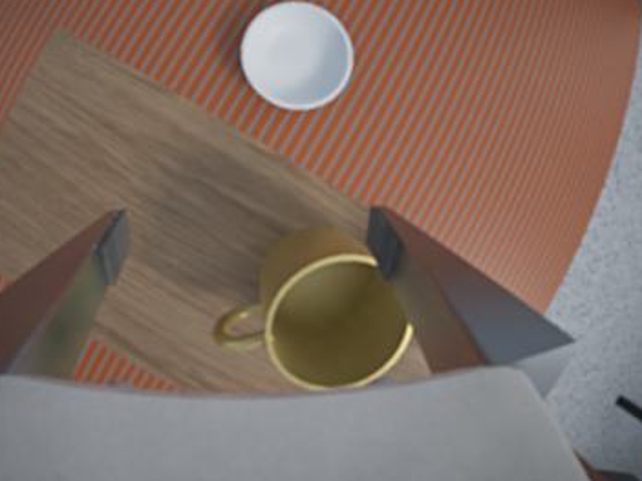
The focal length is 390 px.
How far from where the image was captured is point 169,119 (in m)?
0.268

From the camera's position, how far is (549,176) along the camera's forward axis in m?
0.348

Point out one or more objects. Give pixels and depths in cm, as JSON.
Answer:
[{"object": "bowl", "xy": [297, 55], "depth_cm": 27.3}, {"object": "mug", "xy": [322, 311], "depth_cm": 32.2}]

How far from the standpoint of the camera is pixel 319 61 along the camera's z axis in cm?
27.7

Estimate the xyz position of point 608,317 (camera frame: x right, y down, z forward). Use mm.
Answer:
(1149, 355, 1281)

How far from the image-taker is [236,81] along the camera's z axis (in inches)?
10.72

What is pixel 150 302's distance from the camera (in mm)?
297

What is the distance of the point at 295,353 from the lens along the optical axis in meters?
0.273

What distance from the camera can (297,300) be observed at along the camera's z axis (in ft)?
1.035

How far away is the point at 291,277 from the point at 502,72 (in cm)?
26.7

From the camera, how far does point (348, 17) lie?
0.278 m

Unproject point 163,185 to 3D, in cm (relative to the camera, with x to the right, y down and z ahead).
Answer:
(-11.9, -4.0, 27.8)
